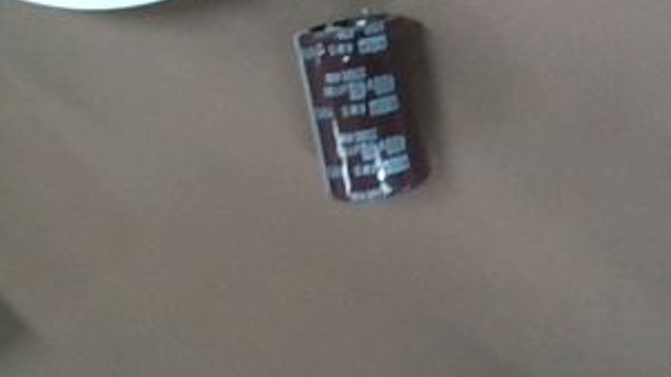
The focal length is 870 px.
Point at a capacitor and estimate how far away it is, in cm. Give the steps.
Pixel: (366, 110)
Endpoints: (352, 19), (387, 196)
Size in the image = √((387 − 352)² + (196 − 19)²) = 180 px
True size ≈ 4.8 cm
Distance = focal length × true size ÷ size in the image = 870 × 4.8 ÷ 180 = 23.2 cm
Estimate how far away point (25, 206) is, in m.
0.278
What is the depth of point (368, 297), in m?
0.273
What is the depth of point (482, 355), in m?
0.274
